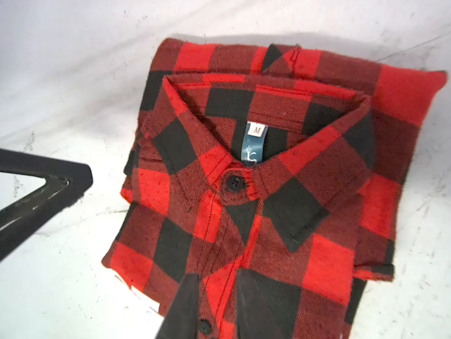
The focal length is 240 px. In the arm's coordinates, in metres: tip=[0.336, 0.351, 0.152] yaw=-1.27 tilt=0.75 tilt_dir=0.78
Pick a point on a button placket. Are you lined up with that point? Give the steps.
Button placket: pixel (235, 184)
Where the gripper would land if lowered vertically: (259, 244)
Error right in the image ≈ -0.015 m
Error up in the image ≈ 0.039 m
Image right, in the arm's axes = (cos(yaw), sin(yaw)) = (cos(-1.27), sin(-1.27)) = (0.296, -0.955)
Image up, in the arm's axes = (-sin(yaw), cos(yaw)) = (0.955, 0.296)
Move = error right · image right + error up · image up = -0.015 · (0.296, -0.955) + 0.039 · (0.955, 0.296) = (0.033, 0.026) m
Goal = tip + move = (0.336, 0.351) + (0.033, 0.026) = (0.369, 0.377) m
Length of the move = √(0.033² + 0.026²) = 0.042 m
Lined up (within 0.02 m)? 0.042 ≥ 0.02, so no
